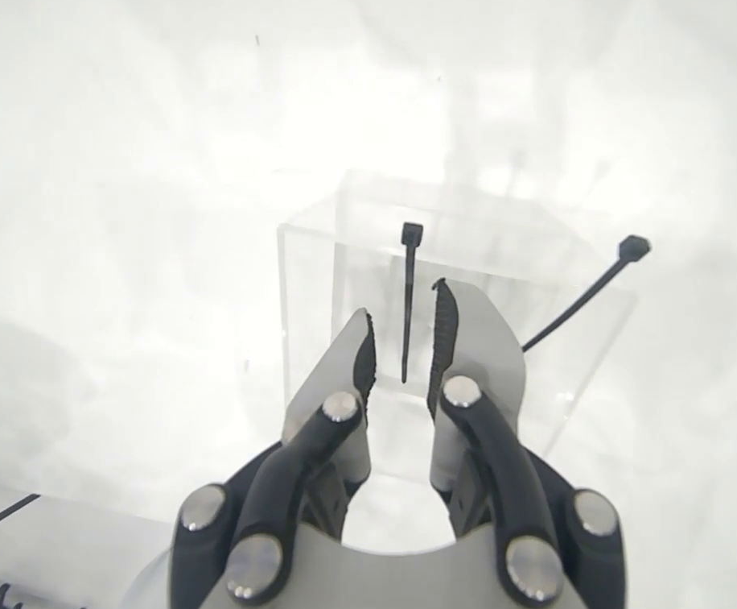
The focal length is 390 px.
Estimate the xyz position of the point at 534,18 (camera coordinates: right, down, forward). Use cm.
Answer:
(4.5, -7.5, 9.3)

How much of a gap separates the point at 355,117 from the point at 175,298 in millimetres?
114

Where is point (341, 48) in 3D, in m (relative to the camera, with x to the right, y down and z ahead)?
(-0.006, -0.073, 0.108)

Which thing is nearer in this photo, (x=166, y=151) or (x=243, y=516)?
(x=243, y=516)

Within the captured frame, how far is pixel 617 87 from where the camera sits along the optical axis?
95 millimetres

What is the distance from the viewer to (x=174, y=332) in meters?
0.18

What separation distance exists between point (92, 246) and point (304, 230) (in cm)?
9.9

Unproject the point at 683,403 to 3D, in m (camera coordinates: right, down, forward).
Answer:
(0.135, 0.042, 0.138)

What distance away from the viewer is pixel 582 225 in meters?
0.12

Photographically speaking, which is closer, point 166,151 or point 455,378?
point 455,378

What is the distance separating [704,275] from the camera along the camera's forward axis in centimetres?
11.3

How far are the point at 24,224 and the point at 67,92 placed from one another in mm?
68

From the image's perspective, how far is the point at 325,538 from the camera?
0.06 meters

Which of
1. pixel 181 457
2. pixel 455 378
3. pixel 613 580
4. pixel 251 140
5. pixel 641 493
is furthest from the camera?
pixel 181 457

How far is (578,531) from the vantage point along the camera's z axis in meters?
0.06

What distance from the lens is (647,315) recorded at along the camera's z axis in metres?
0.12

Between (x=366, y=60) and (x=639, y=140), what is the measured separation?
83 millimetres

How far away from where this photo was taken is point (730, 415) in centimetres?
13.5

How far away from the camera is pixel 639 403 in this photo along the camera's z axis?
0.14m

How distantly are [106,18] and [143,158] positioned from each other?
0.129 ft

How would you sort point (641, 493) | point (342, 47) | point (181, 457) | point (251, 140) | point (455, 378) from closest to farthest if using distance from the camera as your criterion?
point (455, 378)
point (342, 47)
point (251, 140)
point (641, 493)
point (181, 457)

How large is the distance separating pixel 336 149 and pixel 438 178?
35 millimetres

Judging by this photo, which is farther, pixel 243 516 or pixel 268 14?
pixel 268 14
